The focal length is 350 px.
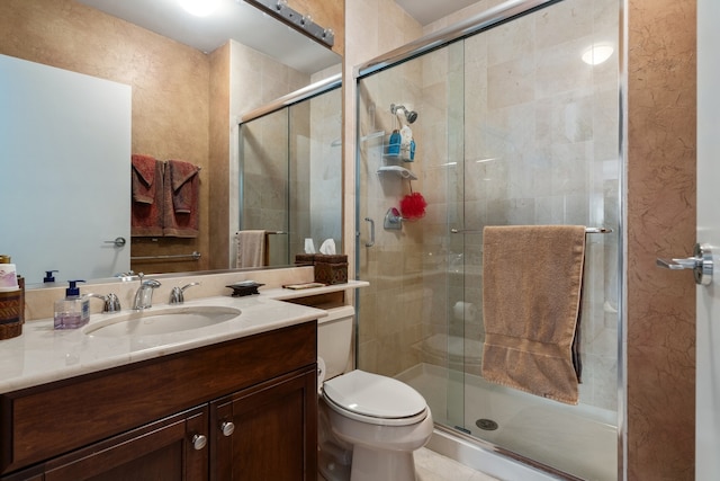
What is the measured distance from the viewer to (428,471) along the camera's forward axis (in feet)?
5.34

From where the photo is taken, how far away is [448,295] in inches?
93.0

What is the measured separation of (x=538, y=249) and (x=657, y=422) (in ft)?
2.40

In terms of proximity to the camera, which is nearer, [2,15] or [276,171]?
[2,15]

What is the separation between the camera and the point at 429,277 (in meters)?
2.42

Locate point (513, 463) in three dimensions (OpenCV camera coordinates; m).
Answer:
(0.69, 1.00, 1.56)

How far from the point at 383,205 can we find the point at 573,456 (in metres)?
1.63

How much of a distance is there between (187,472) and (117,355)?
13.4 inches

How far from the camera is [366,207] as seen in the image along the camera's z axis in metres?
2.17

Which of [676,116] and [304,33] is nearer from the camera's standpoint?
[676,116]

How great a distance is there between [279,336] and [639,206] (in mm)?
1346

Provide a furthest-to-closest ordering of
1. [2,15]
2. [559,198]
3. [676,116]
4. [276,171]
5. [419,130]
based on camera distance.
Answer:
[419,130], [559,198], [276,171], [676,116], [2,15]

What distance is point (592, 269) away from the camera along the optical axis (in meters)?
1.87

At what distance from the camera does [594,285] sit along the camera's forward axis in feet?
6.09

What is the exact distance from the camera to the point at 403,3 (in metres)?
2.42

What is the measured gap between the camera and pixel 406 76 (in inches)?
89.0

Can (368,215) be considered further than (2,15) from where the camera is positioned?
Yes

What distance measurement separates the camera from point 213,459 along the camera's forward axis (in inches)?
33.9

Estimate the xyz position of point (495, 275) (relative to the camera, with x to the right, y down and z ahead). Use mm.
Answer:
(642, 165, 1647)

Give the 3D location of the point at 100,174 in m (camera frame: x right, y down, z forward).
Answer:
(-0.86, -0.22, 1.15)

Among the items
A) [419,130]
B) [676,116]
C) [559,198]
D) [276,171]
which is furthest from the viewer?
[419,130]

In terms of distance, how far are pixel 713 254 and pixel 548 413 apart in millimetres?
1655

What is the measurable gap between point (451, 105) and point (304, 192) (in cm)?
122
